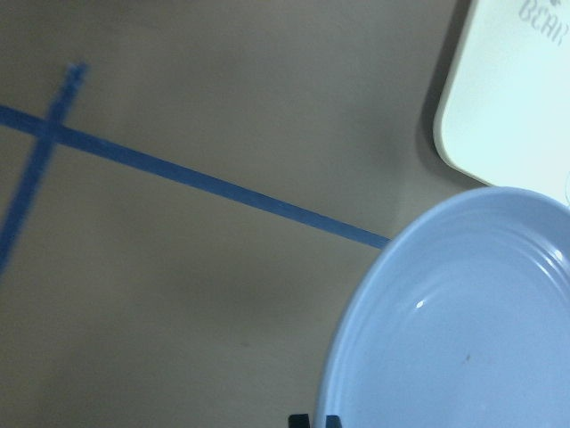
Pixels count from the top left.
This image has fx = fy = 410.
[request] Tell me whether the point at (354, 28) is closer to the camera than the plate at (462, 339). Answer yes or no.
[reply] No
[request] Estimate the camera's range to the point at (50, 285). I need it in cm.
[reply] 22cm
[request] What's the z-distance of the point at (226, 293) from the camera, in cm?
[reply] 26cm
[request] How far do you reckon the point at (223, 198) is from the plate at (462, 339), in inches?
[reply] 6in
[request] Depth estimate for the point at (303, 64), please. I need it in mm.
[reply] 264mm
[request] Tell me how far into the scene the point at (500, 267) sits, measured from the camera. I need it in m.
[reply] 0.21m
